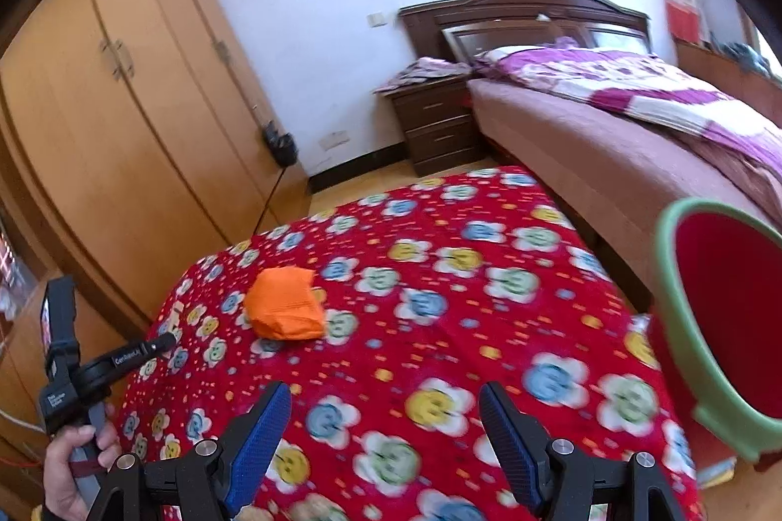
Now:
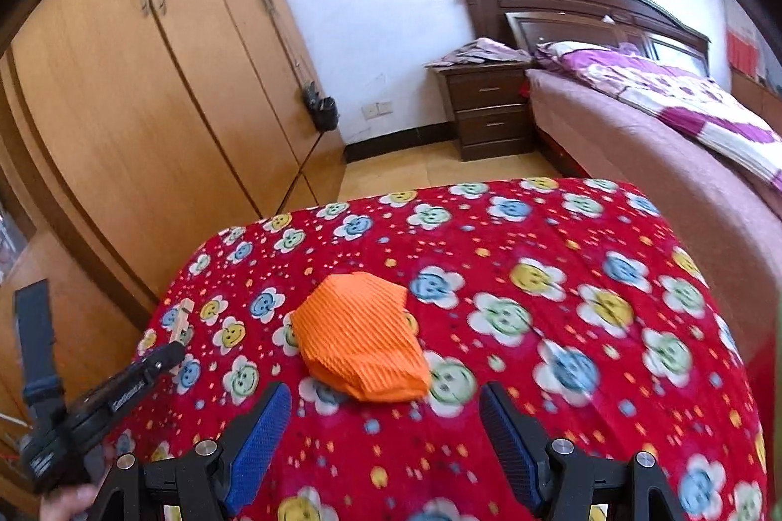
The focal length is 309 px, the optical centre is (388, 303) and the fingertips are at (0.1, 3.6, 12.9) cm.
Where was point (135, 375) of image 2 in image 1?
[133, 346]
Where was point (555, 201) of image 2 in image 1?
[436, 194]
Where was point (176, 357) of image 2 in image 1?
[168, 343]
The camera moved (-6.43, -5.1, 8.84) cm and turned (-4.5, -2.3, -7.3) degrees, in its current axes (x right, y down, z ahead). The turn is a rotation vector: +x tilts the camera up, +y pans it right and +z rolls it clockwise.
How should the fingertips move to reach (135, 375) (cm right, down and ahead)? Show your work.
Match in image 1: (133, 346)
Lens distortion: too large to triangulate
Estimated depth ~ 13.8 cm
Right of the camera ~ -15.6 cm
Down from the camera ~ 4.5 cm
Offset = (right, down, depth) - fingertips = (-15.6, 4.5, 13.8) - (0.1, 3.6, 12.9) = (-15.7, 0.9, 0.9) cm
Between the fingers? no
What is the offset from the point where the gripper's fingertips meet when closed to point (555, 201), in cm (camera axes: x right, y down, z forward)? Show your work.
Match in image 1: (436, 194)
Lens distortion: too large to triangulate
Estimated depth ~ 24.0 cm
Right of the camera ~ 15.3 cm
Down from the camera ~ -9.3 cm
Offset = (right, down, depth) - fingertips = (15.3, -9.3, 24.0) - (0.1, 3.6, 12.9) = (15.2, -12.9, 11.1) cm
Between the fingers? no
